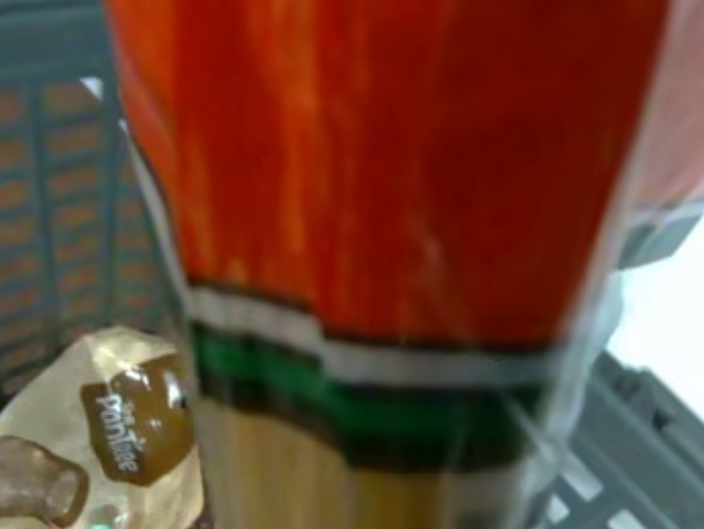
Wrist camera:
The z-distance from the camera to point [635, 411] is 232 millimetres.
The camera is separated from point [668, 460] by 225 millimetres.
The vector from point [613, 403] to point [76, 511] has a length of 257 millimetres.
Looking at point [98, 333] and point [45, 129], what sits nearer the lens is point [45, 129].
The distance from the camera to point [613, 403] comes out to 234 millimetres.
The depth of point [76, 511] is 326 millimetres.
The distance from the camera to point [11, 468] comes out to 329 millimetres.
